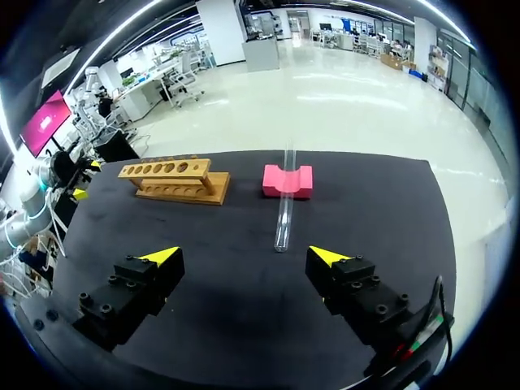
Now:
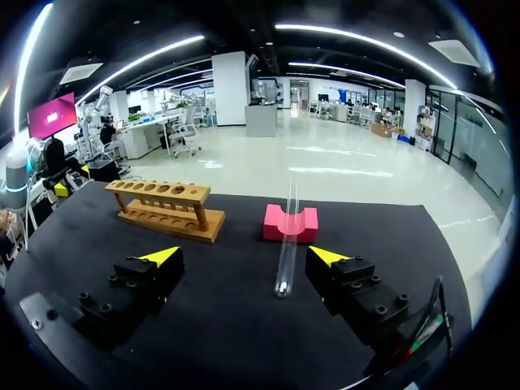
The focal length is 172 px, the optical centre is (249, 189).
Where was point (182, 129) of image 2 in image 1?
[180, 78]
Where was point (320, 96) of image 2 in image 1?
[322, 25]
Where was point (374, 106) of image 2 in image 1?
[381, 37]
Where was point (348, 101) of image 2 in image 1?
[353, 31]
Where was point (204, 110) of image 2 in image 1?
[199, 53]
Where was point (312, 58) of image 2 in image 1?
out of view
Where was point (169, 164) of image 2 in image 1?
[174, 115]
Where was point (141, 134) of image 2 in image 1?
[140, 94]
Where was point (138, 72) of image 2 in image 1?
[120, 39]
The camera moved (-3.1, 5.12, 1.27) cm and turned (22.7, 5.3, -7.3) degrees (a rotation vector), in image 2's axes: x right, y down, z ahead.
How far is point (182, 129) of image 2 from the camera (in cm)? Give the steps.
Same point in image 1: (180, 78)
Lens distortion: too large to triangulate
Depth by eye ≈ 310.6 cm
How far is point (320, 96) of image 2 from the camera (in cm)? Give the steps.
Same point in image 1: (322, 25)
Lens distortion: too large to triangulate
Depth by eye ≈ 527.3 cm
